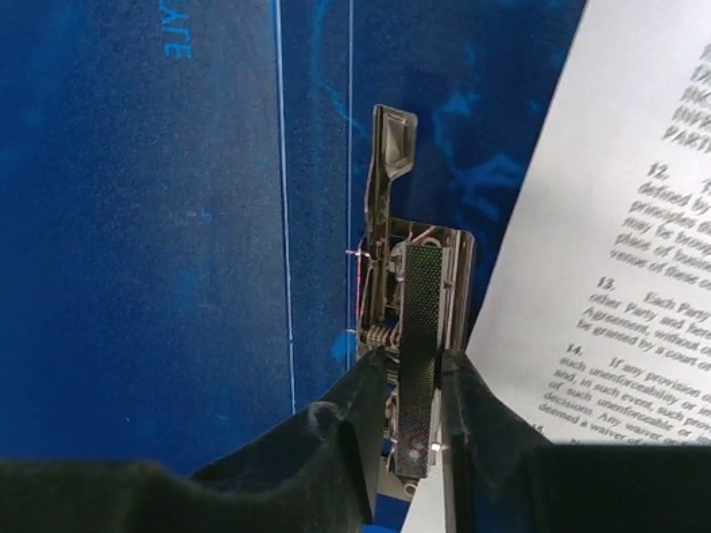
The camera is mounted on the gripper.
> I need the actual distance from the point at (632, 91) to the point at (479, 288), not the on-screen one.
about 6.1cm
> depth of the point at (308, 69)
about 14.8cm
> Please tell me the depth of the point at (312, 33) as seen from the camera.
about 14.5cm
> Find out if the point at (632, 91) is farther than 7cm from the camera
yes
